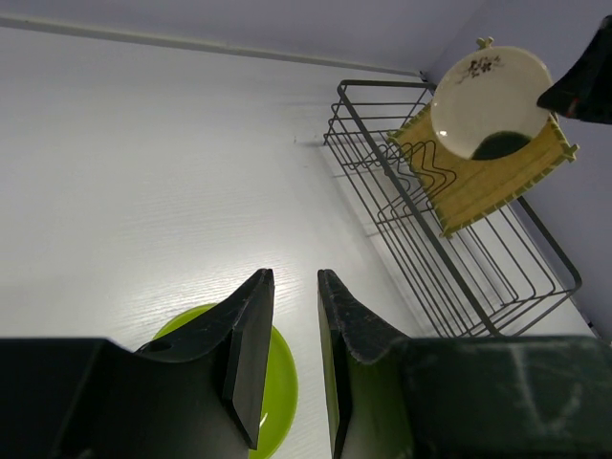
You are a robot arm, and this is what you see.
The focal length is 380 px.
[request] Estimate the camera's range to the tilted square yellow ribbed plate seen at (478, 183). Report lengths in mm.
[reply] 555
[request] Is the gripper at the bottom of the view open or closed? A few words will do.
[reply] Slightly open
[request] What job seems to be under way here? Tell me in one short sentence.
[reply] Plates seem to be getting loaded into or taken out of a wire dish rack.
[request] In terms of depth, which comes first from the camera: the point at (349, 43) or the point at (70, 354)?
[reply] point at (70, 354)
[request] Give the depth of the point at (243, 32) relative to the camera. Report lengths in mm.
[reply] 636
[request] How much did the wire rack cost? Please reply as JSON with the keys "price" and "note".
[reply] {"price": null, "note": "The photo can't show what the rack cost."}
